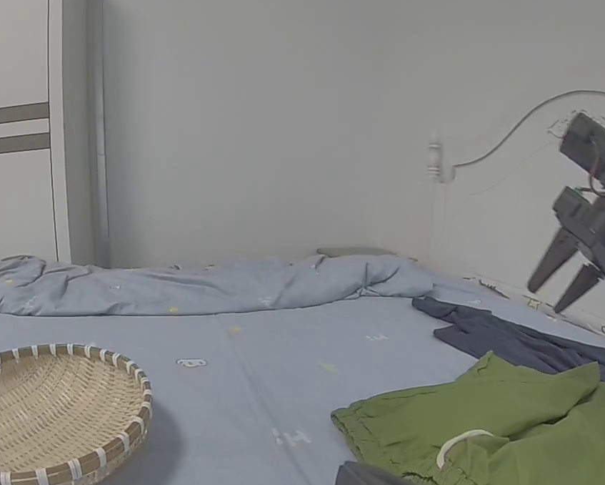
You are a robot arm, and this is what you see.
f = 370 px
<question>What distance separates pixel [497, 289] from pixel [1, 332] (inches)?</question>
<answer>59.8 inches</answer>
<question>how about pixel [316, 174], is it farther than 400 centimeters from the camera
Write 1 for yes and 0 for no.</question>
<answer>0</answer>
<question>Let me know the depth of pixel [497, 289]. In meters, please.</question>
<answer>1.319 meters</answer>
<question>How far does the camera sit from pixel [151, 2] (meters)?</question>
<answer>1.656 meters</answer>
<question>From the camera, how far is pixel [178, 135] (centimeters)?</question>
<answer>178.9 centimeters</answer>
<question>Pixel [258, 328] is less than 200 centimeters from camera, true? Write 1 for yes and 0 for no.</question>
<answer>1</answer>
